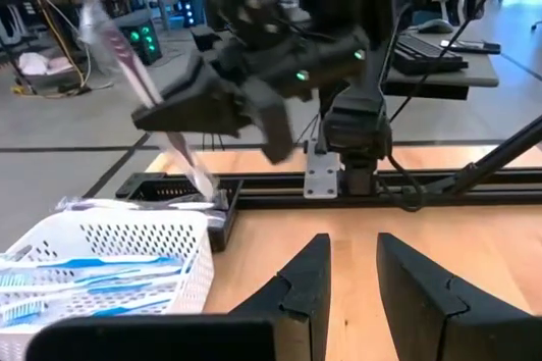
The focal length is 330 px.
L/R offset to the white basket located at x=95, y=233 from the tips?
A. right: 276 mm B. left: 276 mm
B. left: 276 mm
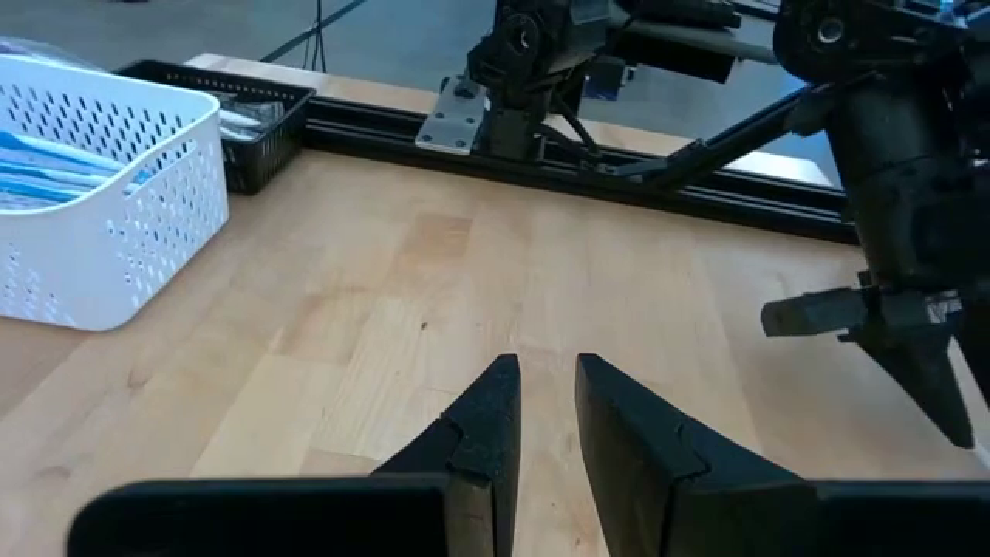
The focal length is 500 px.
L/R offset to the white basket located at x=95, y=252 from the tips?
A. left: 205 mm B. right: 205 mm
A. left: 205 mm
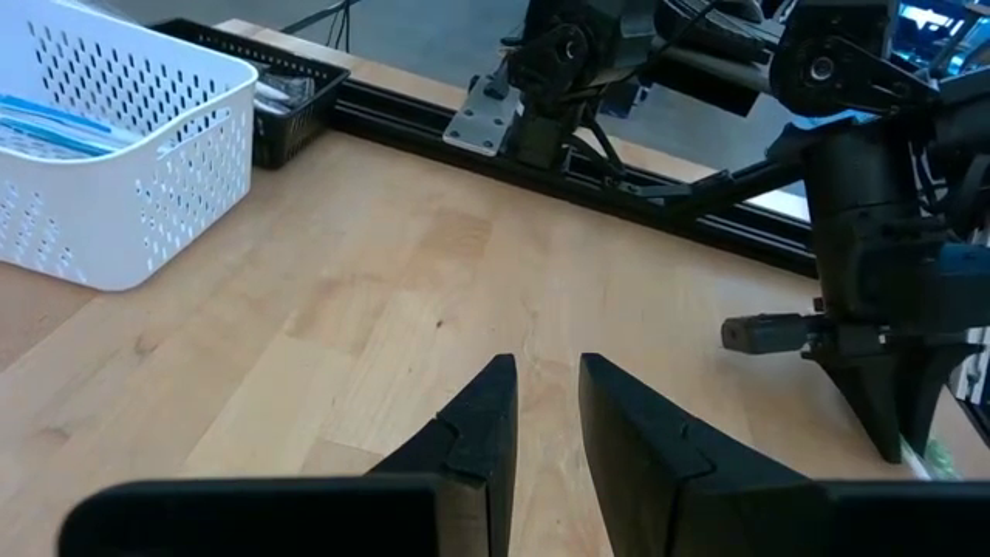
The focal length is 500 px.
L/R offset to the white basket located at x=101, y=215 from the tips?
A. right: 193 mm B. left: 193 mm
B. left: 193 mm
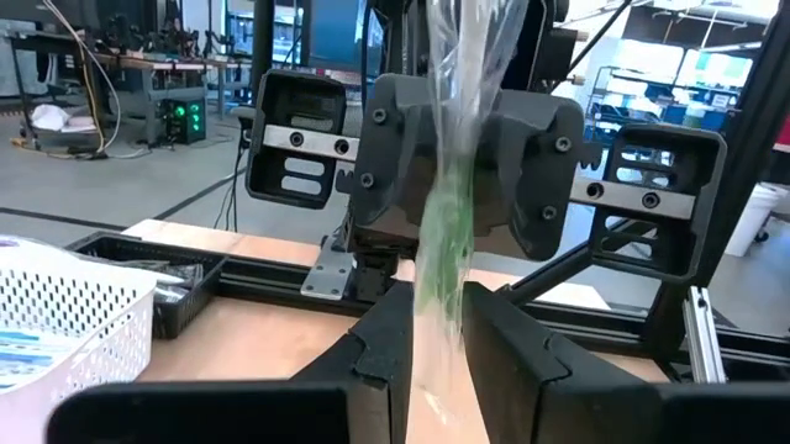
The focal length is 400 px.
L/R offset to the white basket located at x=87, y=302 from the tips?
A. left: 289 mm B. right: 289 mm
A. left: 289 mm
